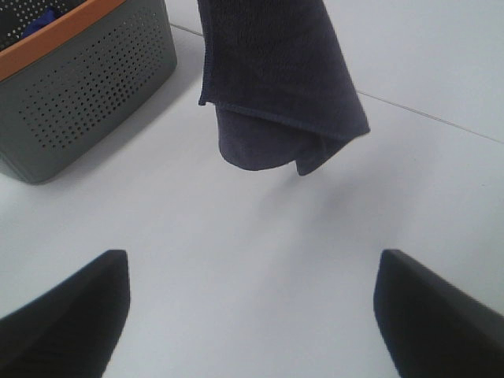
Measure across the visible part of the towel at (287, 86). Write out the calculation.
Physical size ≈ 12.8 cm
Endpoints: (202, 88), (353, 86)
Size in pixels = sqrt((353 - 202)^2 + (88 - 86)^2) = 151 px
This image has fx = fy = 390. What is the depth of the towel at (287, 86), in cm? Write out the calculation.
Depth = focal length * physical size / size in pixels = 390 * 12.8 / 151 = 33.1 cm
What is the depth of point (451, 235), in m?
0.48
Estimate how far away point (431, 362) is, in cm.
9.0
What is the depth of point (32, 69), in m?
0.46
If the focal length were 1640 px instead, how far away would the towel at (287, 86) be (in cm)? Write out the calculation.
Depth = focal length * physical size / size in pixels = 1640 * 12.8 / 151 = 139.0 cm
